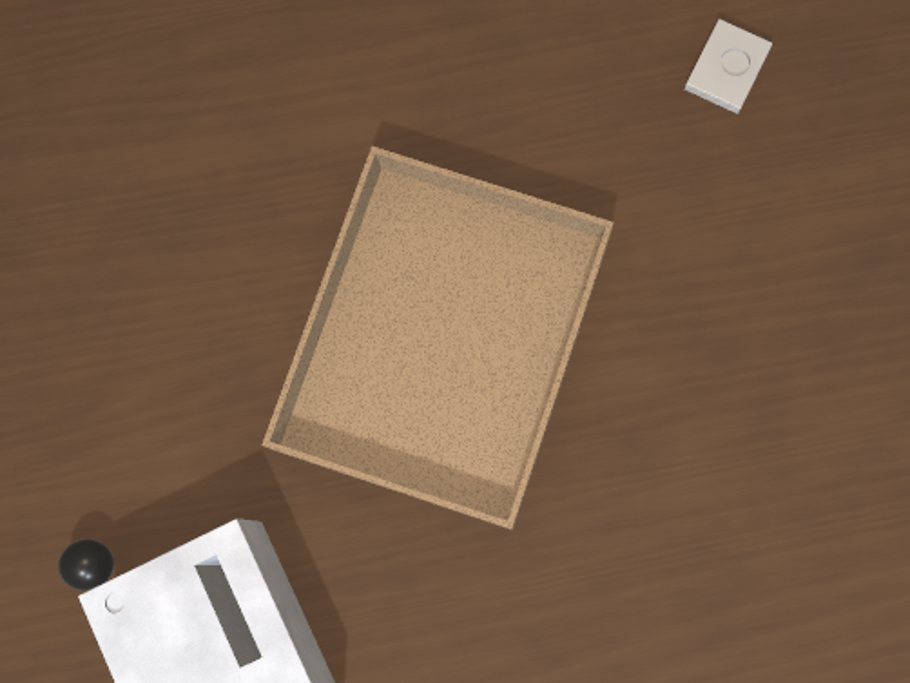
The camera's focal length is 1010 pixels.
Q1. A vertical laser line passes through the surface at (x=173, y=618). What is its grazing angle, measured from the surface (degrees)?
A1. 90

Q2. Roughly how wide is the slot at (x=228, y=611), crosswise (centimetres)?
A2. 1.8

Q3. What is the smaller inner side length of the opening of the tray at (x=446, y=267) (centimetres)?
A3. 19.3

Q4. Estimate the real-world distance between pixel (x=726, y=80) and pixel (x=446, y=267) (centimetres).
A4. 27.9

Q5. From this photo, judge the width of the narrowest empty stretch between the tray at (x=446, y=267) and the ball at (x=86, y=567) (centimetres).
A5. 14.5

